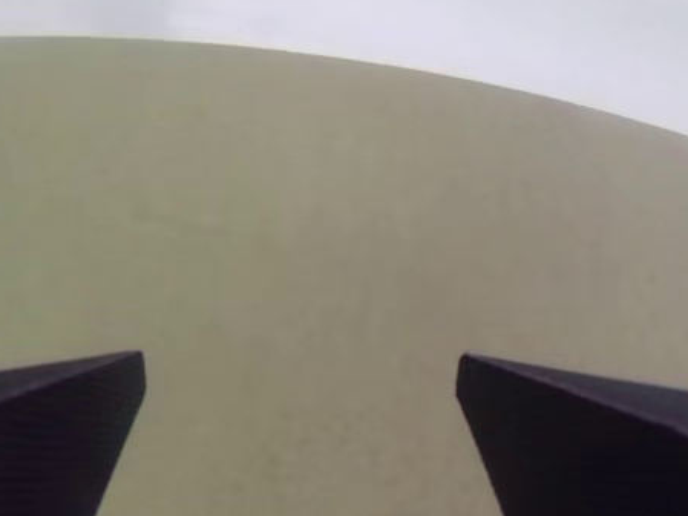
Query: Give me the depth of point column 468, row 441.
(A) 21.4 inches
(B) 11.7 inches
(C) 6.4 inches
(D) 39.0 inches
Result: B
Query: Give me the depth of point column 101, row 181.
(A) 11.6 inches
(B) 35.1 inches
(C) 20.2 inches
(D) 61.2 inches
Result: A
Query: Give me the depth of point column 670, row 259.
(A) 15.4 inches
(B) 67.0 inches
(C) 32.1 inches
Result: A
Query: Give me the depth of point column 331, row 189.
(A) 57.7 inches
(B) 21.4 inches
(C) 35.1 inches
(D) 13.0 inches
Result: D
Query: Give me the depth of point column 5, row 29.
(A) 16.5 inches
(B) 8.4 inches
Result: A
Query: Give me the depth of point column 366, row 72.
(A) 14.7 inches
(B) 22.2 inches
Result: A
